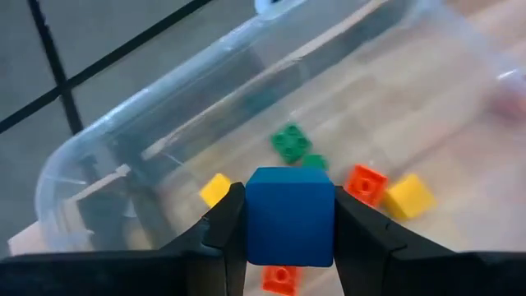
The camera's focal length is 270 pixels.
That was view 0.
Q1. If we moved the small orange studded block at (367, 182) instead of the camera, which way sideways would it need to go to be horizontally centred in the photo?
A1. left

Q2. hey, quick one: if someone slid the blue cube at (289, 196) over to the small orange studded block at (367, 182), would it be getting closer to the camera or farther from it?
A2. farther

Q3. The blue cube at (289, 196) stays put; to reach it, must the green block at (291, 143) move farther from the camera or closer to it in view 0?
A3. closer

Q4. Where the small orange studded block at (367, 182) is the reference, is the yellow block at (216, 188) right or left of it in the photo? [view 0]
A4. left

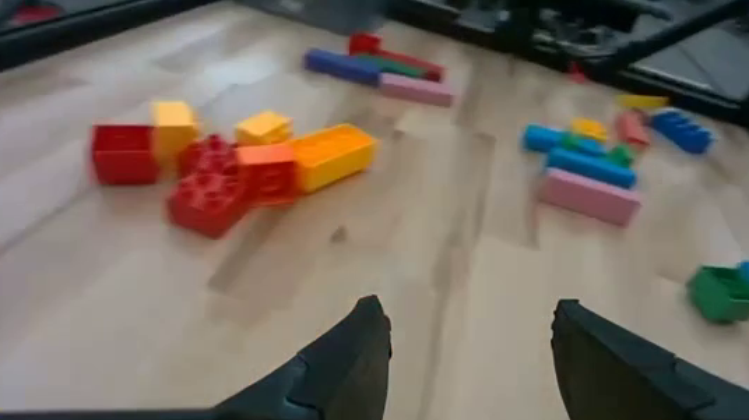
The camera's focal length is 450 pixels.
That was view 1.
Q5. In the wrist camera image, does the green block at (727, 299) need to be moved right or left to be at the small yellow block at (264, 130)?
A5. left

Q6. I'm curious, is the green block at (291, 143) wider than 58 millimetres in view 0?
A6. no

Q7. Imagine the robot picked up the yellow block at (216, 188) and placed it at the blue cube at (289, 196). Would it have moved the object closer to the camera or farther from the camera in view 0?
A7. closer

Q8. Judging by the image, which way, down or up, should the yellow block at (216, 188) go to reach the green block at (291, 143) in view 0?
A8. up

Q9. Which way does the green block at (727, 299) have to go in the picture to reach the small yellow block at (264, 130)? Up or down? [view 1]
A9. up

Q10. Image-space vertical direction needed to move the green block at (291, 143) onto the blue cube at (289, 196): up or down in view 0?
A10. down

